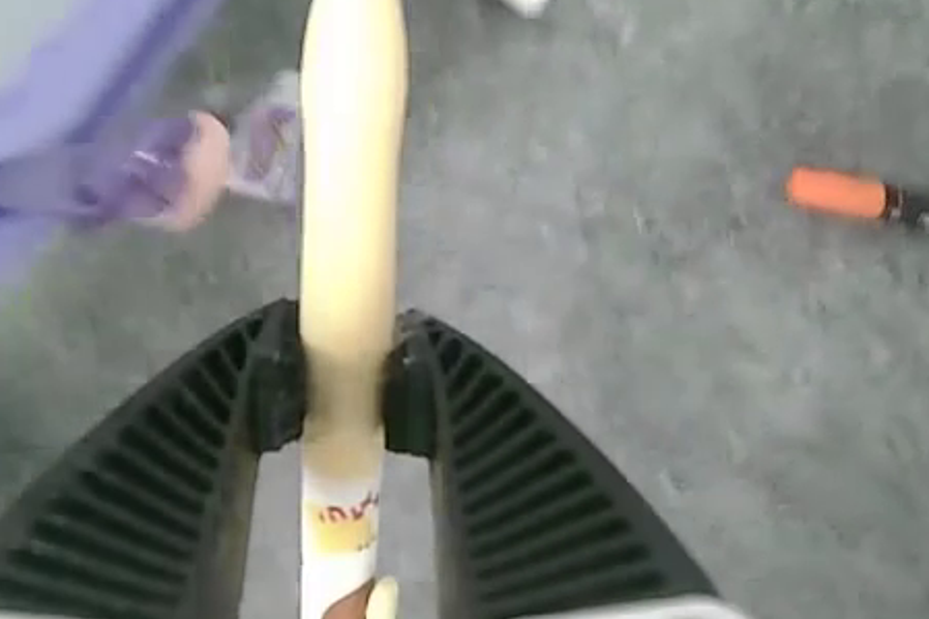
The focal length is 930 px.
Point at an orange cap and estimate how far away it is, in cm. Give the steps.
Position in the image: (834, 193)
Edges: (789, 183), (887, 203)
Size in the image = √((887 − 789)² + (203 − 183)²) = 100 px
Real size ≈ 2.9 cm
Depth = focal length × real size ÷ size in the image = 930 × 2.9 ÷ 100 = 27.0 cm
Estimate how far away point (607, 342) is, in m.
0.281
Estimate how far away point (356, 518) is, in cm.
12.7
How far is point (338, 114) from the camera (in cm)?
10.4
